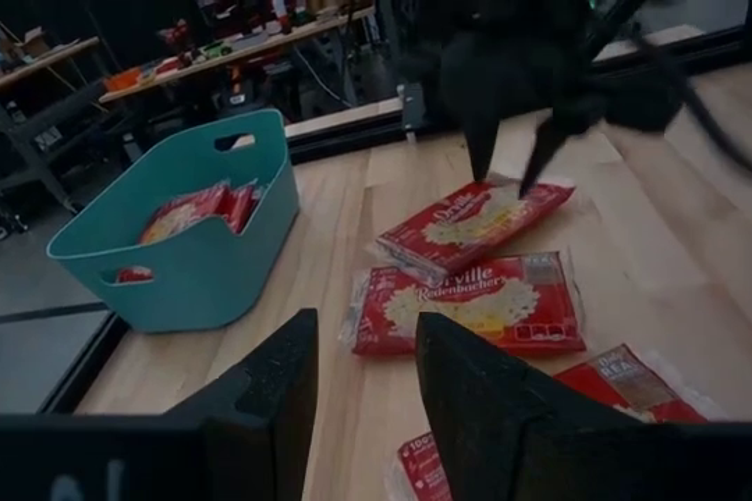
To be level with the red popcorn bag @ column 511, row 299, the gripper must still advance two hundred seven millimetres.
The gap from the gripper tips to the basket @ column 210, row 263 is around three hundred four millimetres.
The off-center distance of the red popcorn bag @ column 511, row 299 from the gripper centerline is one hundred twenty-two millimetres right.
